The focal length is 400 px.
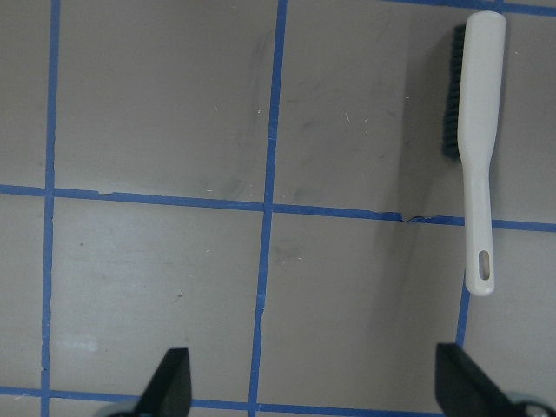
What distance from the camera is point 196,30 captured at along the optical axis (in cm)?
43.1

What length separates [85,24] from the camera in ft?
1.403

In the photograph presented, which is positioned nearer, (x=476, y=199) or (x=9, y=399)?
(x=476, y=199)

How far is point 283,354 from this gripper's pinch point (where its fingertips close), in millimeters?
333

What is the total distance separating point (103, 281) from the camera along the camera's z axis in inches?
18.10

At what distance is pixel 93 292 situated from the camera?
46.1 centimetres

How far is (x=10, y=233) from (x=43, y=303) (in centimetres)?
8.8

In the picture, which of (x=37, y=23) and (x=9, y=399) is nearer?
(x=37, y=23)

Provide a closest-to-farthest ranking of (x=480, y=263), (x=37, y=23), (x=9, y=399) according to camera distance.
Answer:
1. (x=480, y=263)
2. (x=37, y=23)
3. (x=9, y=399)

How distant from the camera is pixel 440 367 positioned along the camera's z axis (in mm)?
141

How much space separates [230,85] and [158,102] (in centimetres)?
8.0

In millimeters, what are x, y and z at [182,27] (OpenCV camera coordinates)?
(-103, -195, 430)

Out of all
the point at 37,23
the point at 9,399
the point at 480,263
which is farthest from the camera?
the point at 9,399

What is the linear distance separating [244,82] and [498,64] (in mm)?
256

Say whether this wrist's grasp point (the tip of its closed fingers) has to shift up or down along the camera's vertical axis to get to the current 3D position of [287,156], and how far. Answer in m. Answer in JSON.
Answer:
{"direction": "up", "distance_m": 0.117}

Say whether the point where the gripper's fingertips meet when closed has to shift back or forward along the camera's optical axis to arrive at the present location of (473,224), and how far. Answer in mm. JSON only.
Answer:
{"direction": "forward", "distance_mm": 224}

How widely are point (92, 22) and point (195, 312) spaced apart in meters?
0.336

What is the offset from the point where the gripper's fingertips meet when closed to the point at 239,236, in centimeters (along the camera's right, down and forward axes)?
(-5.7, -2.7, 29.7)

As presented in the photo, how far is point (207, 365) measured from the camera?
1.554 ft

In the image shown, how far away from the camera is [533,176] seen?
1.499 ft

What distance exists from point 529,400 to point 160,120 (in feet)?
1.801

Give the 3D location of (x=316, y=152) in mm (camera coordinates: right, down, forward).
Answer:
(42, -64, 449)

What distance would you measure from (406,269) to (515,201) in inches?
5.78

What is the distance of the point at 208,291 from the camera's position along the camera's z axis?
18.26 inches

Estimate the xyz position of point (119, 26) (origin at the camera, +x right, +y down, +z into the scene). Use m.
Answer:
(-0.170, -0.196, 0.429)

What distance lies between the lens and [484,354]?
480 millimetres

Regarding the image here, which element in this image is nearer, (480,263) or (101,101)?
(480,263)
